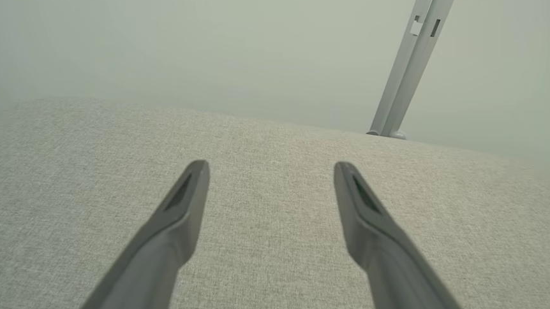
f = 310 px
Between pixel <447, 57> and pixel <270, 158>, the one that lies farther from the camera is pixel <447, 57>.
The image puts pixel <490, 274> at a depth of 0.245 meters.
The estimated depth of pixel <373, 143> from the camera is 0.426 meters.
